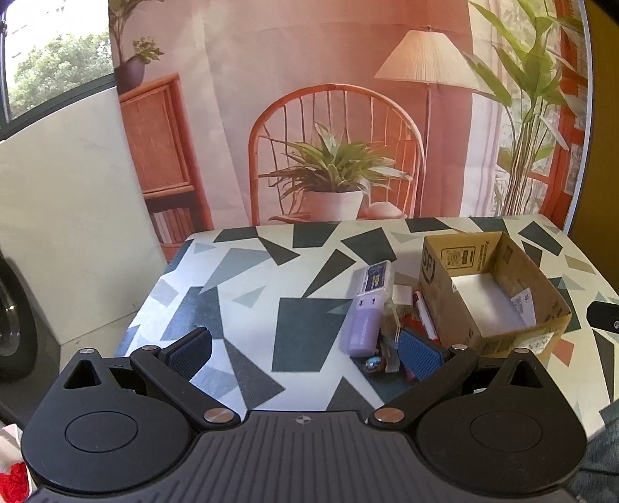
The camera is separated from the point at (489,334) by 331mm.
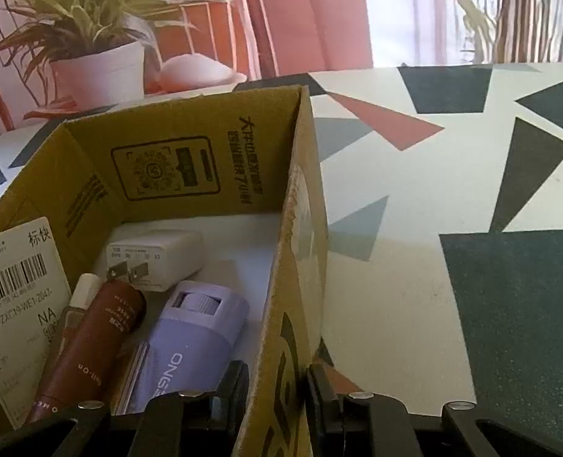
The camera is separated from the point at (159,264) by 260mm.
